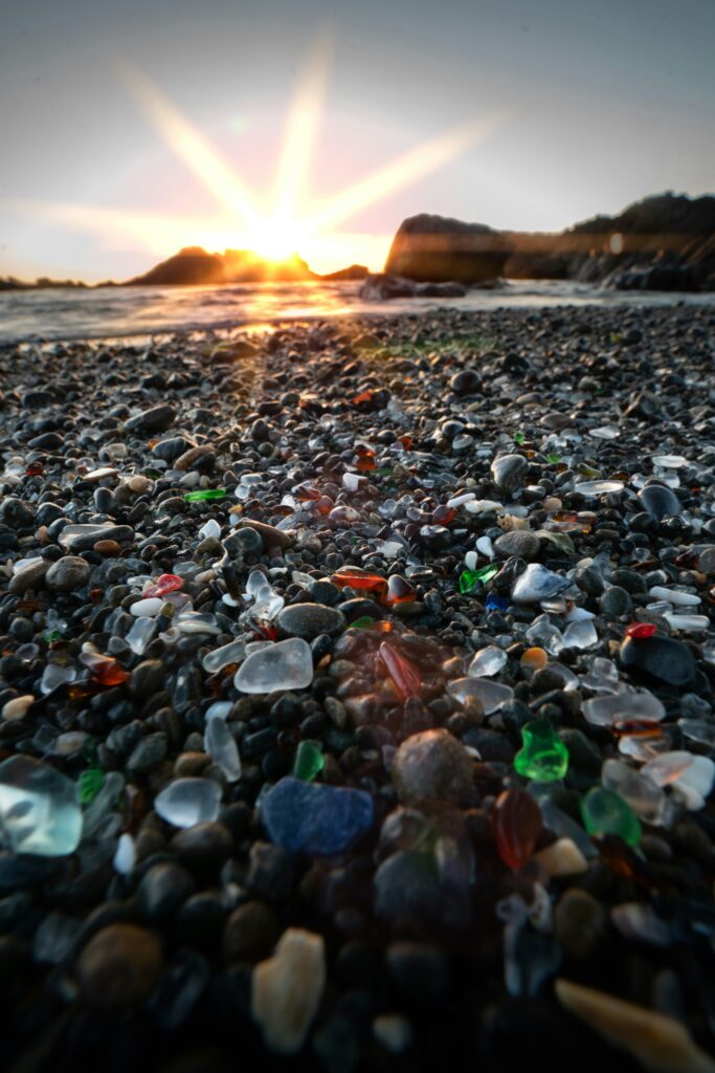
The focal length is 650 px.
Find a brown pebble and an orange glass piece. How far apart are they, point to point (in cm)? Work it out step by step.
Brown pebble: at (119, 967), depth ≈ 10.6 cm
Orange glass piece: at (516, 826), depth ≈ 12.5 cm
Difference across the image ≈ 7.1 cm
Depth difference = 12.5 − 10.6 = 1.9 cm
Straight-line distance = √(difference across the image² + depth difference²) = √(7.1² + 1.9²) = 7.3 cm
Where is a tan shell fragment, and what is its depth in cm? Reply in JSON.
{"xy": [288, 989], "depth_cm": 10.4}
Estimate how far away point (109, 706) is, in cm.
16.4
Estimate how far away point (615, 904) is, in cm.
11.5
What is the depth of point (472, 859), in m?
0.12
